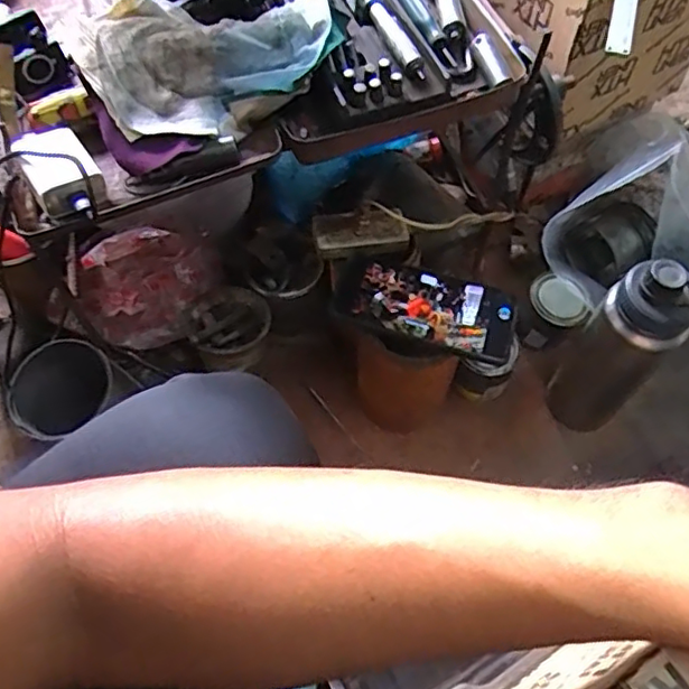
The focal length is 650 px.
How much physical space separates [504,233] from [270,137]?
1.426ft

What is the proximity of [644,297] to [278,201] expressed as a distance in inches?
16.87

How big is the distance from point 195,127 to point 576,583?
401 mm

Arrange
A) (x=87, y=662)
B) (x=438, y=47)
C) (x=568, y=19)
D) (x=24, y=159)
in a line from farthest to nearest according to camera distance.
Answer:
(x=568, y=19), (x=438, y=47), (x=24, y=159), (x=87, y=662)

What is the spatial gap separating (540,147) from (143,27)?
40.9 cm

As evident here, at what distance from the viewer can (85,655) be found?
240 millimetres

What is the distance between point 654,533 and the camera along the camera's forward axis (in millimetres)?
226

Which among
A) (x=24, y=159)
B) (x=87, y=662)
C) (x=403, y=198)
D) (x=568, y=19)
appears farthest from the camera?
(x=403, y=198)

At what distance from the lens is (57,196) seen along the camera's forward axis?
46.1 cm

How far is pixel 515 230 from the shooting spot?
845 millimetres

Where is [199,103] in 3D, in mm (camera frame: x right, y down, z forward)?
(-112, -188, 488)

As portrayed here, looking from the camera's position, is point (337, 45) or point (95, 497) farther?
point (337, 45)

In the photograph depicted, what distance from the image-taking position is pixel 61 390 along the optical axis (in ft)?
2.06

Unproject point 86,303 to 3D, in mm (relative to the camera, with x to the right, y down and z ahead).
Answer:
(-293, -49, 739)

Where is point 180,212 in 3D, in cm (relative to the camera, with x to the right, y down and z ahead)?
(-18.9, -15.4, 73.8)

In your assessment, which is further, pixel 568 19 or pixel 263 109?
pixel 568 19

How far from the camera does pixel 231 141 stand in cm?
47.9

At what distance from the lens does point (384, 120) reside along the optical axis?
1.596 ft

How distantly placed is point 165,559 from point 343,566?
65mm

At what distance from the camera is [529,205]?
0.89 metres

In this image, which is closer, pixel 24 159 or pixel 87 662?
pixel 87 662

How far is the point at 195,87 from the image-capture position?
48.8 cm

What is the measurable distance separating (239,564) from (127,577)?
40 millimetres
